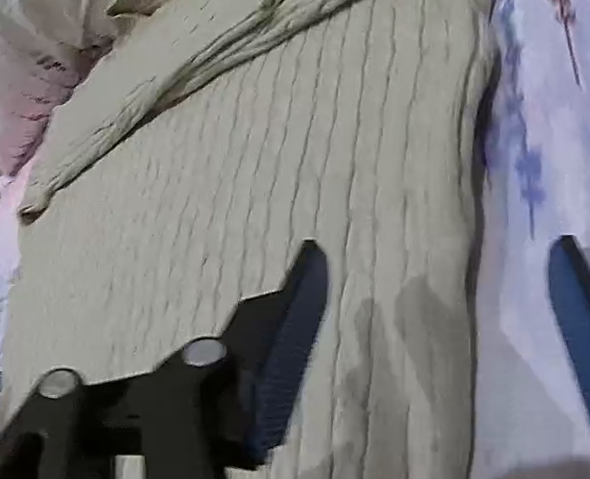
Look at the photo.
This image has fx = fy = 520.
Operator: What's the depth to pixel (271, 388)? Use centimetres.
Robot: It's about 8.8cm away.
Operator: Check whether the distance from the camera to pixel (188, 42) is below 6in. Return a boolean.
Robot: false
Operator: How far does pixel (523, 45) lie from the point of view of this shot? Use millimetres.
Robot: 144mm, roughly.
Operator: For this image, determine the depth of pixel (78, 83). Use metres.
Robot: 0.563m or so.
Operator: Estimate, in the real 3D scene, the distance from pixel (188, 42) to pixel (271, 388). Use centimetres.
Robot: roughly 26.7cm
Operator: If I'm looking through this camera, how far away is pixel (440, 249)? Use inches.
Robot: 5.6in, roughly.
